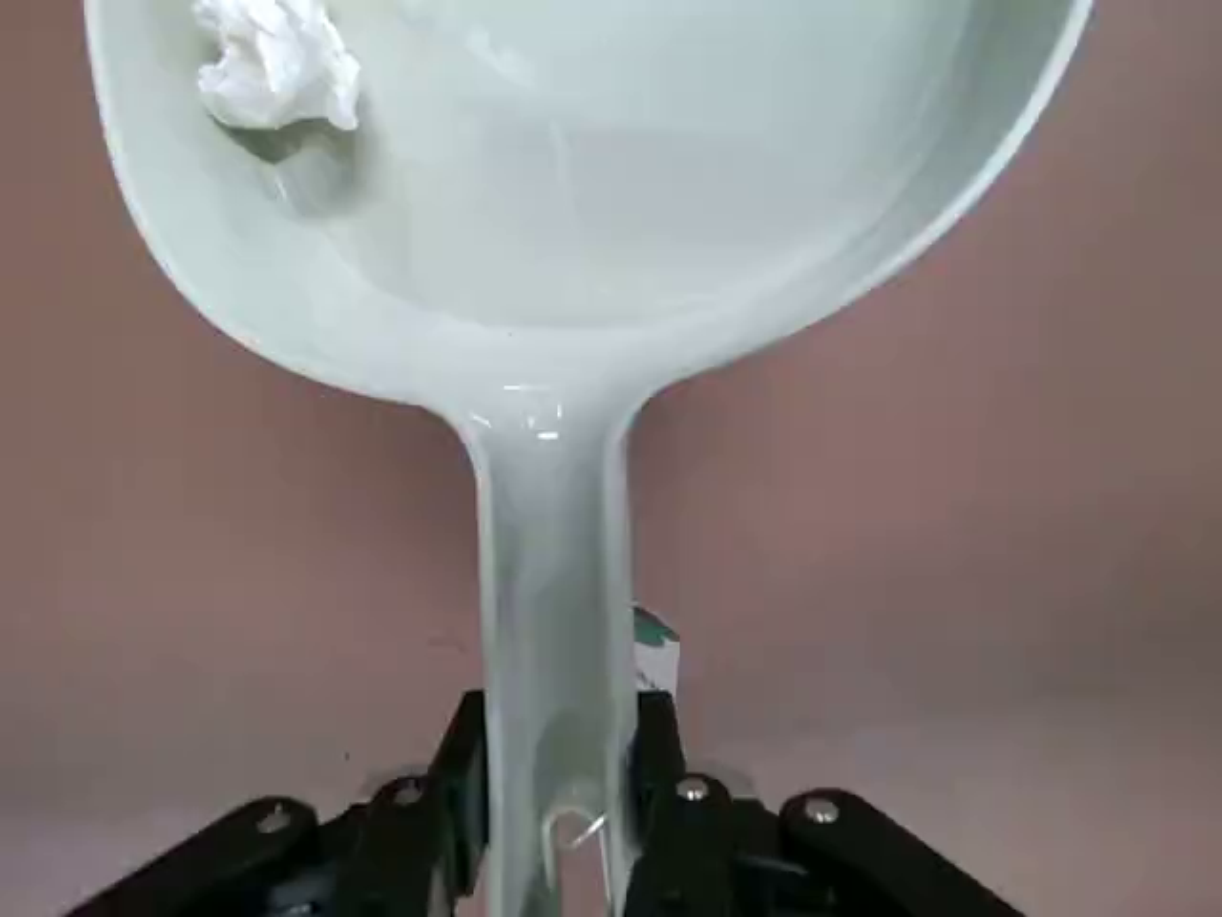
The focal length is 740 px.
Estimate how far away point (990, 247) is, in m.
0.378
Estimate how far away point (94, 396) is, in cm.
40.3
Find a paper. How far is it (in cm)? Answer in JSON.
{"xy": [275, 60], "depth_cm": 18.6}
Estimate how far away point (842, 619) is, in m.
0.419
